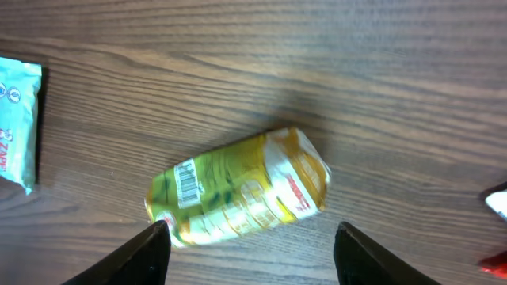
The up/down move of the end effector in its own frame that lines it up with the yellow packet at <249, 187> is 2.4cm down.
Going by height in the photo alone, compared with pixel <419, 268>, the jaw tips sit higher.
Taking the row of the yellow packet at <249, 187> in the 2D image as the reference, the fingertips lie below it.
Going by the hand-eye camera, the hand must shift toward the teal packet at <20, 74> up.
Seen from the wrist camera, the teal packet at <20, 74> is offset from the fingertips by 21.3cm to the left.
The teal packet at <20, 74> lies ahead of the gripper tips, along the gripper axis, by 16.5cm.
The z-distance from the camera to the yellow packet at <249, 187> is 16.4cm.
